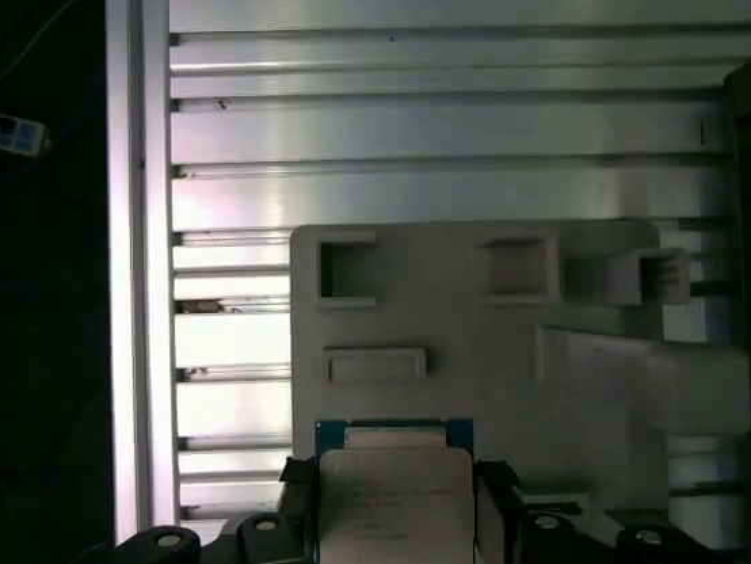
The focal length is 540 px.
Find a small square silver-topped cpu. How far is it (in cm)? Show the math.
Location: (396, 506)
Edge pixels: (320, 517), (473, 517)
Size in the image = 473 - 320 = 153 px
Actual size ≈ 4.1 cm
Distance = focal length · actual size / size in the image = 540 · 4.1 / 153 = 14.5 cm
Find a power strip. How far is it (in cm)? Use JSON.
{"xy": [29, 140], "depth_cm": 110.2}
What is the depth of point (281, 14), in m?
0.319
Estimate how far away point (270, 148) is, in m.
0.316
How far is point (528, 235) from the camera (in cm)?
27.5
